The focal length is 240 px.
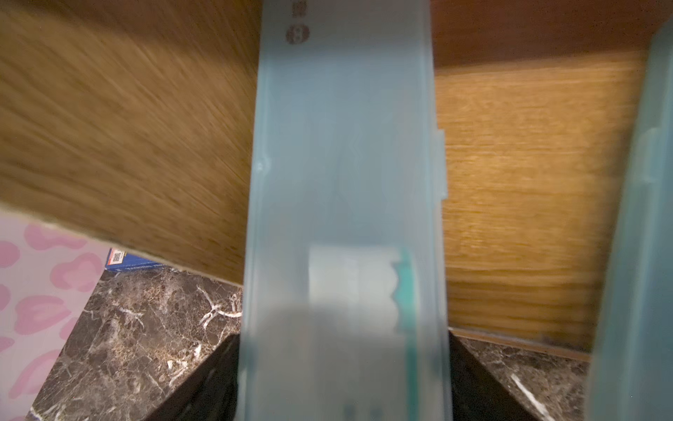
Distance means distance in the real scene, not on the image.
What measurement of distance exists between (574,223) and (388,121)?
0.301 feet

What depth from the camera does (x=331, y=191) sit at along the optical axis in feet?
0.297

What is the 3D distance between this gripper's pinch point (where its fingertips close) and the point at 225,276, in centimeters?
5.5

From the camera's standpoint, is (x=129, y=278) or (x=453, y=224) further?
(x=129, y=278)

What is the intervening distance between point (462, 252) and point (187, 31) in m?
0.137

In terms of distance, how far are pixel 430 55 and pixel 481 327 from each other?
10.6 centimetres

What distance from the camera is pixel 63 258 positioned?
38.4cm

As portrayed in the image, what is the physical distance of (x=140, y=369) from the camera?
307 millimetres

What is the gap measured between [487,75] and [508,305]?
126mm

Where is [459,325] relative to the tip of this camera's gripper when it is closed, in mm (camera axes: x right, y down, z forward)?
(52, -6, 4)

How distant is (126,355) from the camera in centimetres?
32.0

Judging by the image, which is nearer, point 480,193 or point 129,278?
point 480,193

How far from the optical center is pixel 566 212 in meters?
0.105

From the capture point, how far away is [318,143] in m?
0.095

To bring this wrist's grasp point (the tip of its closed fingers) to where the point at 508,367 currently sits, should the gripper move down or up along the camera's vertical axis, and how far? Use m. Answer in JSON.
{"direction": "down", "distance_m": 0.085}

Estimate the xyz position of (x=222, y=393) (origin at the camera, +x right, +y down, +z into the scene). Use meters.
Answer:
(-0.034, 0.052, 0.073)

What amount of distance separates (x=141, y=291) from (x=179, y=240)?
1.231ft

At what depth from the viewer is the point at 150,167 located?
0.073m

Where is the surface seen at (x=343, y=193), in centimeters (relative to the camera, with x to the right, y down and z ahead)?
(0.4, -0.6, 9.0)

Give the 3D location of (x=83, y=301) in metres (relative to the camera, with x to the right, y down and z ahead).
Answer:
(-0.406, 0.136, 0.382)

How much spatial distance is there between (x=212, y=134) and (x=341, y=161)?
5.3cm

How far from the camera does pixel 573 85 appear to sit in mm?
128

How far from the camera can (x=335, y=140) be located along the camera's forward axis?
0.310 ft

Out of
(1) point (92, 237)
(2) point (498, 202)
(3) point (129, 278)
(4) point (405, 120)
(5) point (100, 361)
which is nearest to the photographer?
(1) point (92, 237)

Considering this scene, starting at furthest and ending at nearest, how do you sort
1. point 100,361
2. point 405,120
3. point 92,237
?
point 100,361 > point 405,120 > point 92,237

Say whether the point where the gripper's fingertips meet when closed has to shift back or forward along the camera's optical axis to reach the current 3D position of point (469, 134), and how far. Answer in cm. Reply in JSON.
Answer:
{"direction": "forward", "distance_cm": 3.7}
